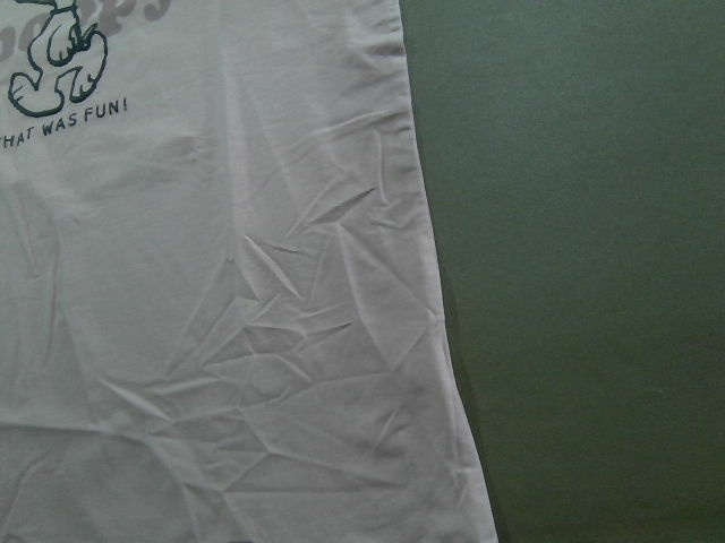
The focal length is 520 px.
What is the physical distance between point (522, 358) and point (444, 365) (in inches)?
1.44

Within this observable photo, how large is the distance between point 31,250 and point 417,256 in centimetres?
25.4

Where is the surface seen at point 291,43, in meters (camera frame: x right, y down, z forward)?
(-0.045, -0.141, 0.326)

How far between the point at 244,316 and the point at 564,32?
232mm

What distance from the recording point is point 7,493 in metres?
0.300

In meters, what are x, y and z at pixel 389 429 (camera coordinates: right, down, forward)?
(0.012, 0.077, 0.254)

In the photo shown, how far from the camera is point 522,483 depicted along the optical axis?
233 millimetres

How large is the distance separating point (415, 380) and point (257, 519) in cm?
10.5

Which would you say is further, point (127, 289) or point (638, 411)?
point (127, 289)

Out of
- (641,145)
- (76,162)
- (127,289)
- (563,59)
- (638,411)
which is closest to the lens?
(638,411)

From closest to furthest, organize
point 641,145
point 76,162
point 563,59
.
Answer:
1. point 641,145
2. point 563,59
3. point 76,162

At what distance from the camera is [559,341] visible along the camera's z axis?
244mm

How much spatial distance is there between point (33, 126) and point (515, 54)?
327mm

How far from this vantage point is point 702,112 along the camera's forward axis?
0.825 feet

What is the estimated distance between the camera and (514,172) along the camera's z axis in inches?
10.59

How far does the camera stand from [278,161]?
0.308 metres

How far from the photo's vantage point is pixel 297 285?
0.285 m

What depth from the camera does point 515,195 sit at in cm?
26.6

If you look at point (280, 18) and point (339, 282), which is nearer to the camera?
point (339, 282)

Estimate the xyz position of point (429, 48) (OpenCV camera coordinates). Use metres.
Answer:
(0.038, -0.127, 0.300)

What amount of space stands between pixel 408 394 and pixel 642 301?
0.116m

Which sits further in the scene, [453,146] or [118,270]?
[118,270]

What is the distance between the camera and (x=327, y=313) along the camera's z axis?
27.7cm
